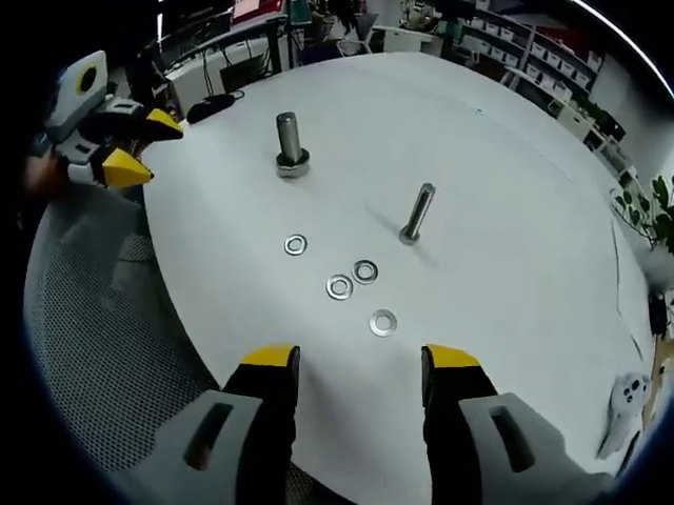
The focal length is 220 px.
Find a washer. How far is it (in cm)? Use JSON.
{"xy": [338, 279], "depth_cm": 16.7}
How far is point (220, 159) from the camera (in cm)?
24.5
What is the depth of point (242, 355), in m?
0.136
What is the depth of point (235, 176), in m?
0.225
